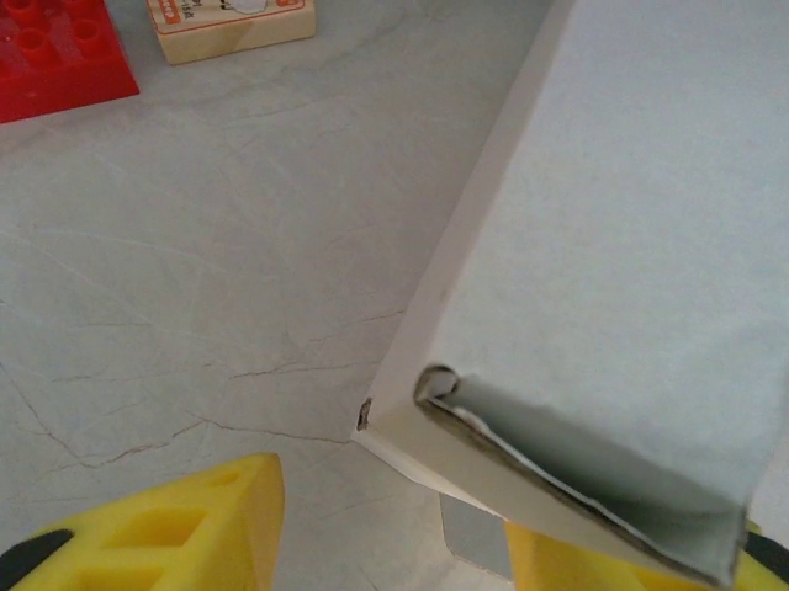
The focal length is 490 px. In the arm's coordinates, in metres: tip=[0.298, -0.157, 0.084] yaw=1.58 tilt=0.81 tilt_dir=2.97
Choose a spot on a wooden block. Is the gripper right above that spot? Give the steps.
Wooden block: at (195, 30)
Going straight down, the gripper lands at: (352, 474)
Offset right in the picture ~ -0.063 m
Offset up in the picture ~ 0.153 m
Picture right, in the arm's axes = (cos(yaw), sin(yaw)) = (cos(1.58), sin(1.58)) = (-0.009, 1.000)
Picture up, in the arm's axes = (-sin(yaw), cos(yaw)) = (-1.000, -0.009)
Move = offset right * picture right + offset up * picture up = -0.063 * (-0.009, 1.000) + 0.153 * (-1.000, -0.009) = (-0.152, -0.064) m
New position = tip + move = (0.298, -0.157) + (-0.152, -0.064) = (0.146, -0.221) m
Distance to move = sqrt((-0.152)**2 + (-0.064)**2) = 0.165 m
Lined up (within 0.02 m)? 0.165 >= 0.02, so no
